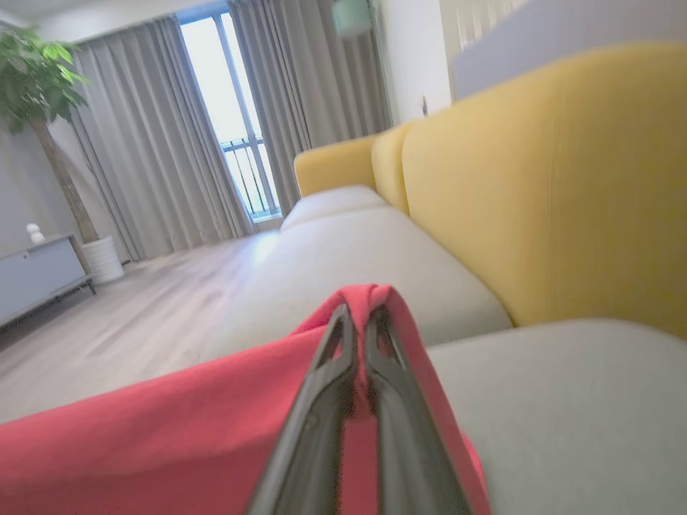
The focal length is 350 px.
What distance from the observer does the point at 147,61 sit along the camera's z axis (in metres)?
3.33

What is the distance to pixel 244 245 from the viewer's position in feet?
10.56

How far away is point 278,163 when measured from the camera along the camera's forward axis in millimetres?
3576

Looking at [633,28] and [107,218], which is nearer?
[633,28]

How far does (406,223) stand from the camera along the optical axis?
116.8 centimetres

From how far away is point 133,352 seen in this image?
1548 mm

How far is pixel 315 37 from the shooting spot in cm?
328.9

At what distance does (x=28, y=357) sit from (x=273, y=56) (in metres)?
2.97

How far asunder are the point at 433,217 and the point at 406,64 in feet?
5.70

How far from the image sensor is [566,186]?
0.47 metres

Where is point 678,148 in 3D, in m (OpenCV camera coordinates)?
(0.438, -0.144, 0.442)

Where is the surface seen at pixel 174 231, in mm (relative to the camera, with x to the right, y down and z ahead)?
(-1741, -265, 3735)

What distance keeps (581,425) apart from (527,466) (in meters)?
0.07

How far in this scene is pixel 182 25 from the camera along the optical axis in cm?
336.4

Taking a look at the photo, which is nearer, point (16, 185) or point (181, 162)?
point (16, 185)

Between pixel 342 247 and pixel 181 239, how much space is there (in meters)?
3.23

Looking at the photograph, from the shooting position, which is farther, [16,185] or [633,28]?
[16,185]

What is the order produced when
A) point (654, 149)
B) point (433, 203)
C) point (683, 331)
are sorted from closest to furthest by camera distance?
point (654, 149) < point (683, 331) < point (433, 203)

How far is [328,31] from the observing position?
3.28 m

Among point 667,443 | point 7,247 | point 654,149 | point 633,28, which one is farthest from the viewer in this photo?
point 7,247

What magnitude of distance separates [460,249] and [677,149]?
0.45 m

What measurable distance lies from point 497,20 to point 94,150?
3.65 metres

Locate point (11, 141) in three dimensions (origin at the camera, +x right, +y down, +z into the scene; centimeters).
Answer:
(-252.6, -88.0, 273.8)
